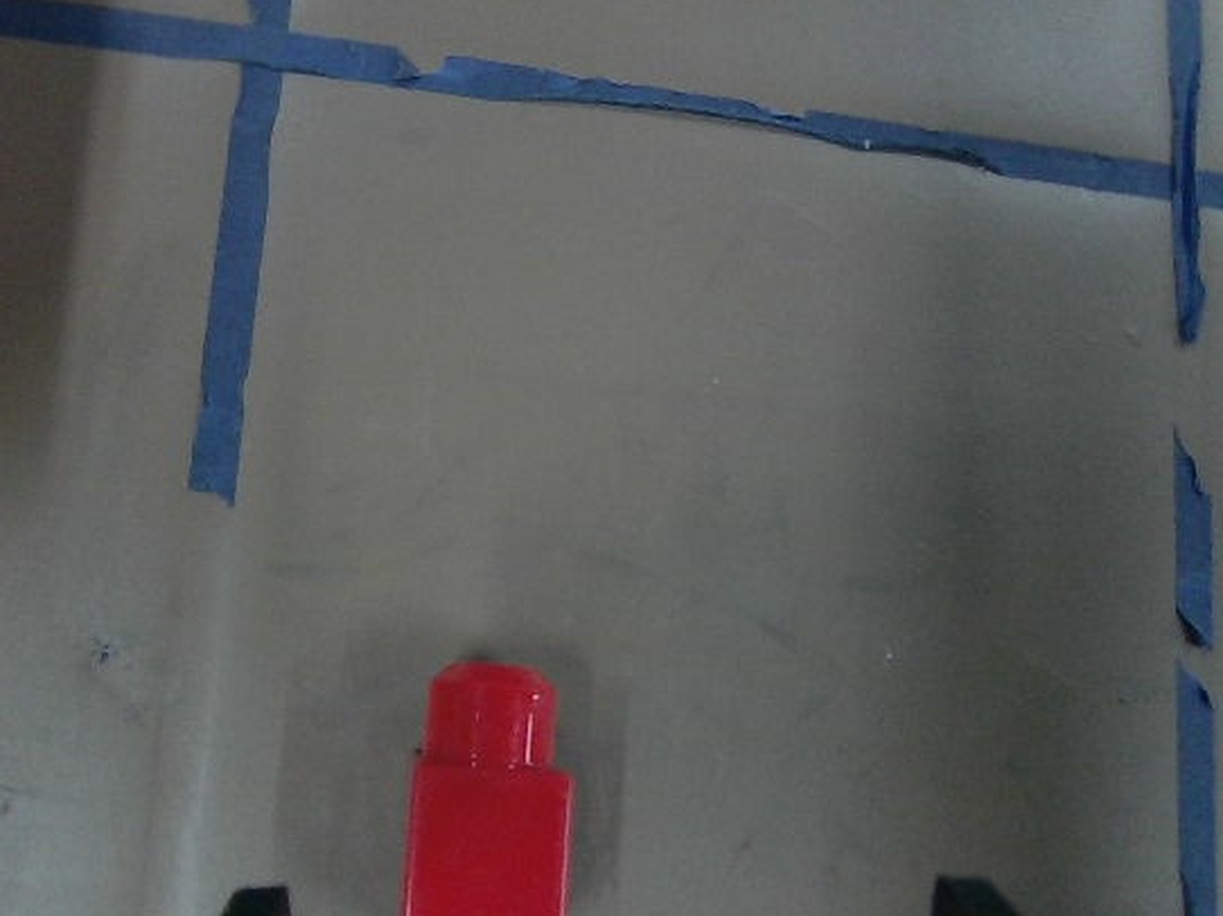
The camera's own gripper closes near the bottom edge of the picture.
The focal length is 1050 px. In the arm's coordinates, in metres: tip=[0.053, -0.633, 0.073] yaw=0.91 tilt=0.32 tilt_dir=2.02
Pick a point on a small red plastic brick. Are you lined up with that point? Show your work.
Small red plastic brick: at (486, 878)
Going straight down, the gripper lands at: (560, 868)
Offset right in the picture ≈ -0.014 m
Offset up in the picture ≈ -0.001 m
Picture right, in the arm's axes = (cos(yaw), sin(yaw)) = (cos(0.91), sin(0.91)) = (0.614, 0.790)
Picture up, in the arm's axes = (-sin(yaw), cos(yaw)) = (-0.790, 0.614)
Move = offset right * picture right + offset up * picture up = -0.014 * (0.614, 0.790) + (-0.001) * (-0.790, 0.614) = (-0.008, -0.012) m
Goal = tip + move = (0.053, -0.633) + (-0.008, -0.012) = (0.045, -0.645) m
Distance to move = sqrt((-0.008)^2 + (-0.012)^2) = 0.014 m
Lined up (within 0.02 m)? 0.014 < 0.02, so yes
